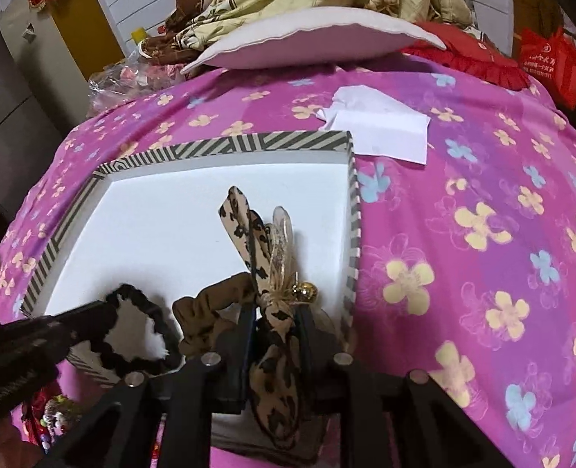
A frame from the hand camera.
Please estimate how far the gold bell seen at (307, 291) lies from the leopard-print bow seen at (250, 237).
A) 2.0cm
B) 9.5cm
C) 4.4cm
C)
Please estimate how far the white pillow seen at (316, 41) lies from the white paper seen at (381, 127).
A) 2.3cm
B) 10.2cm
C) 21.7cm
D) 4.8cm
C)
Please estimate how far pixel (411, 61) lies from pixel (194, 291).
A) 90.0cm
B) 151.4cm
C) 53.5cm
C)
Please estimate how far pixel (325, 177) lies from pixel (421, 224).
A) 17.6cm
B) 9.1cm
B)
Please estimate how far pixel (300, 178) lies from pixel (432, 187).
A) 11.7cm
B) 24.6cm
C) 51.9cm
A)
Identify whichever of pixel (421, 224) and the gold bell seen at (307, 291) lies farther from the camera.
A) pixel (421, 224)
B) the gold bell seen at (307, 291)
A)
